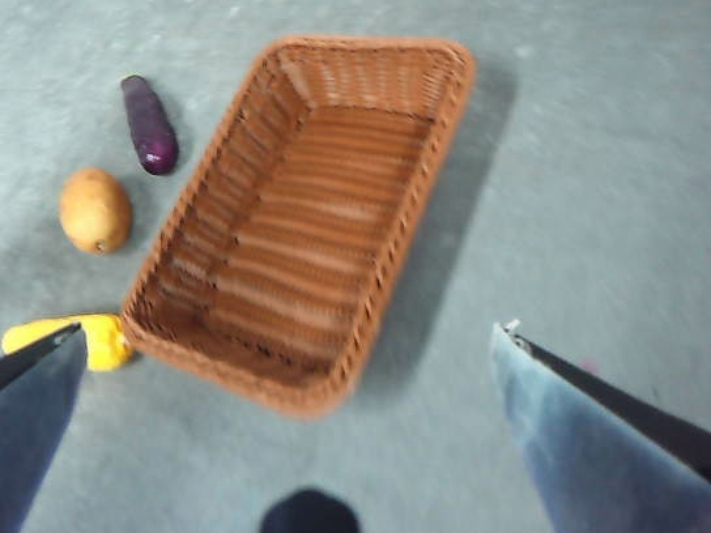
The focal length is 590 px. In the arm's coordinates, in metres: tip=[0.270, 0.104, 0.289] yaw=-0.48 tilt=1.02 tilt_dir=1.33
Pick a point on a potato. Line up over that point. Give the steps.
Potato: pixel (97, 213)
Where the gripper would land: (460, 520)
Error right in the picture ≈ -0.262 m
Error up in the picture ≈ 0.238 m
Picture right, in the arm's axes = (cos(yaw), sin(yaw)) = (cos(-0.48), sin(-0.48)) = (0.887, -0.462)
Picture up, in the arm's axes = (-sin(yaw), cos(yaw)) = (0.462, 0.887)
Move = error right × picture right + error up × picture up = -0.262 × (0.887, -0.462) + 0.238 × (0.462, 0.887) = (-0.122, 0.332) m
Target = tip + move = (0.270, 0.104) + (-0.122, 0.332) = (0.148, 0.436) m
Length of the move = √((-0.122)² + 0.332²) = 0.354 m
Lined up to begin with (within 0.02 m)? 0.354 ≥ 0.02, so no
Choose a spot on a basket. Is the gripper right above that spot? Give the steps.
Basket: pixel (262, 289)
Where the gripper would land: (460, 520)
Error right in the picture ≈ -0.125 m
Error up in the picture ≈ 0.163 m
Picture right, in the arm's axes = (cos(yaw), sin(yaw)) = (cos(-0.48), sin(-0.48)) = (0.887, -0.462)
Picture up, in the arm's axes = (-sin(yaw), cos(yaw)) = (0.462, 0.887)
Move = error right × picture right + error up × picture up = -0.125 × (0.887, -0.462) + 0.163 × (0.462, 0.887) = (-0.036, 0.202) m
Target = tip + move = (0.270, 0.104) + (-0.036, 0.202) = (0.234, 0.306) m
Length of the move = √((-0.036)² + 0.202²) = 0.205 m
Lined up (within 0.02 m)? 0.205 ≥ 0.02, so no
